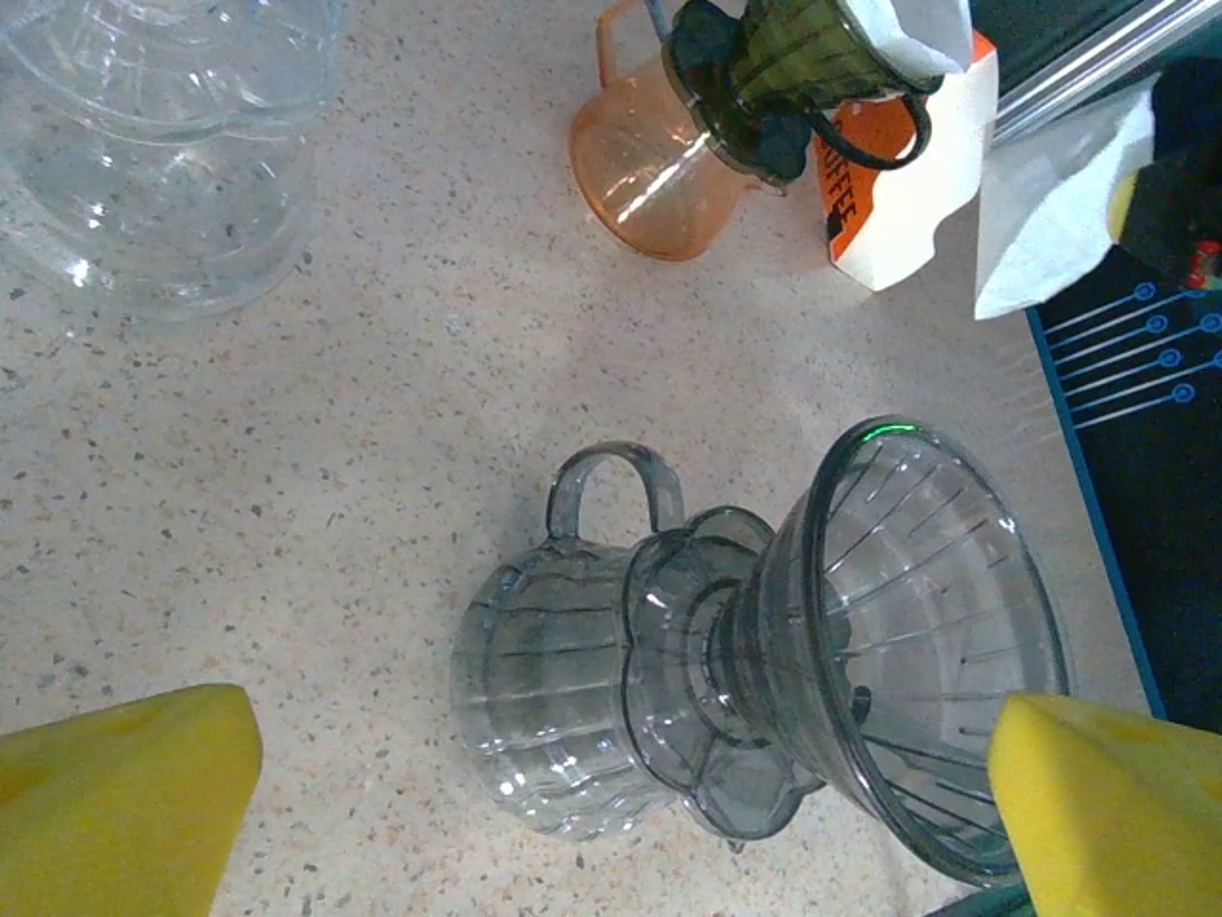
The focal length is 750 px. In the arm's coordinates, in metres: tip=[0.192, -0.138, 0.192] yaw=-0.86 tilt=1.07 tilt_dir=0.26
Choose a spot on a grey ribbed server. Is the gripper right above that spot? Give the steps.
Grey ribbed server: at (552, 688)
Spot straight below the gripper: (249, 765)
Offset right in the image ≈ 0.069 m
Offset up in the image ≈ 0.024 m
Image right, in the arm's axes = (cos(yaw), sin(yaw)) = (cos(-0.86), sin(-0.86)) = (0.652, -0.758)
Image up, in the arm's axes = (-sin(yaw), cos(yaw)) = (0.758, 0.652)
Move = offset right × image right + offset up × image up = 0.069 × (0.652, -0.758) + 0.024 × (0.758, 0.652) = (0.063, -0.037) m
Goal = tip + move = (0.192, -0.138) + (0.063, -0.037) = (0.255, -0.175) m
Distance to move = √(0.063² + (-0.037)²) = 0.073 m
Lined up (within 0.02 m)? 0.073 ≥ 0.02, so no
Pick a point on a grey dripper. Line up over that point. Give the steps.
Grey dripper: at (925, 631)
Spot straight below the gripper: (249, 765)
Offset right in the image ≈ 0.141 m
Offset up in the image ≈ 0.037 m
Image right, in the arm's axes = (cos(yaw), sin(yaw)) = (cos(-0.86), sin(-0.86)) = (0.652, -0.758)
Image up, in the arm's axes = (-sin(yaw), cos(yaw)) = (0.758, 0.652)
Move = offset right × image right + offset up × image up = 0.141 × (0.652, -0.758) + 0.037 × (0.758, 0.652) = (0.120, -0.083) m
Goal = tip + move = (0.192, -0.138) + (0.120, -0.083) = (0.312, -0.221) m
Distance to move = √(0.120² + (-0.083)²) = 0.146 m
Lined up to begin with (within 0.02 m)? 0.146 ≥ 0.02, so no
